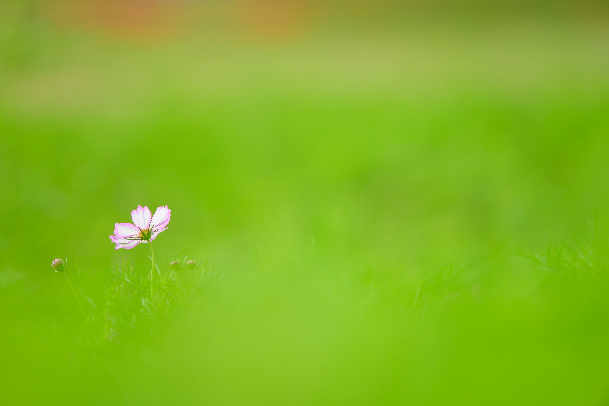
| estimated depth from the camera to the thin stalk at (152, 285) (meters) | 0.451 |
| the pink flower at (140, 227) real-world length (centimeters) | 6.7 |
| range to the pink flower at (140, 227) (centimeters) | 45.8 |
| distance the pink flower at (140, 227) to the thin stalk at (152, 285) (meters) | 0.061 |
